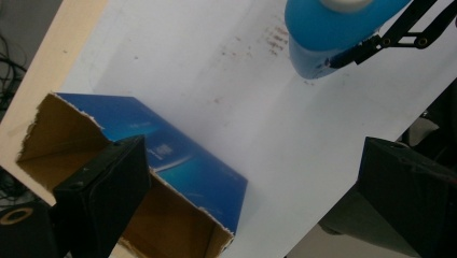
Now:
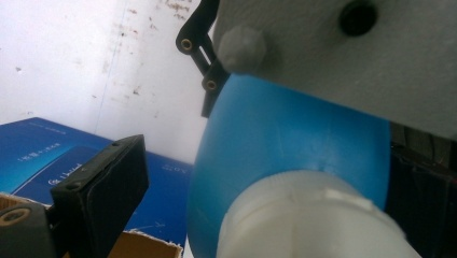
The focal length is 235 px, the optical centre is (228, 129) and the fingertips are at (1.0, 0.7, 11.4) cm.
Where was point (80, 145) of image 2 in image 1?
[163, 129]
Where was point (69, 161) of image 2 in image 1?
[154, 140]
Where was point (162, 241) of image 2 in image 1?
[220, 225]
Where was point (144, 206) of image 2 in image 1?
[208, 194]
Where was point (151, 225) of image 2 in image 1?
[214, 209]
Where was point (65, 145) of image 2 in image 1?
[153, 126]
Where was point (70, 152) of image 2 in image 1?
[157, 132]
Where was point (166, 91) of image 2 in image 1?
[241, 108]
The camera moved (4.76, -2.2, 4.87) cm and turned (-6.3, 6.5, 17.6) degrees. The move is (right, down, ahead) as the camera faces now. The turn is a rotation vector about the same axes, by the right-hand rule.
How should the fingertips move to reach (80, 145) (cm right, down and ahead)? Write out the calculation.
Same point in image 1: (163, 129)
Lens distortion: small
With the camera's turn undone = (163, 129) rotated by (6.3, -6.5, -17.6) degrees = (133, 128)
Parallax in x = 133 - 80 = 53 px
Pixels from centre = 133 - 228 = -95 px
Depth = (focal length * move right - pixels from centre * move ahead) / parallax = (235 * 4.76 - (-95) * 4.87) / 53 = (1118.6 - (-462.65)) / 53 = 1581.25 / 53 = 29.8 cm
Right of the camera: about -19.0 cm
Down from the camera: about 2.1 cm
From the fingertips = (right, down, depth) - fingertips = (-19.0, 2.1, 29.8) - (1.0, 0.7, 11.4) = (-20.0, 1.4, 18.4) cm
Is that point where the fingertips would close? no
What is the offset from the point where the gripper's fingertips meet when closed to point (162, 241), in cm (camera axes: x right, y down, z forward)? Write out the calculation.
Same point in image 1: (220, 225)
Lens distortion: small
With the camera's turn undone = (220, 225) rotated by (6.3, -6.5, -17.6) degrees = (219, 199)
Parallax in x = 219 - 162 = 57 px
Pixels from centre = 219 - 228 = -9 px
Depth = (focal length * move right - pixels from centre * move ahead) / parallax = (235 * 4.76 - (-9) * 4.87) / 57 = (1118.6 - (-43.83)) / 57 = 1162.43 / 57 = 20.4 cm
Right of the camera = (x - centre x) * depth / focal length = (162 - 228) * 20.4 / 235 = -5.7 cm
Down from the camera = (y - centre y) * depth / focal length = (241 - 129) * 20.4 / 235 = 9.7 cm
From the fingertips = (right, down, depth) - fingertips = (-5.7, 9.7, 20.4) - (1.0, 0.7, 11.4) = (-6.7, 9.0, 9.0) cm
Is that point where the fingertips would close? no
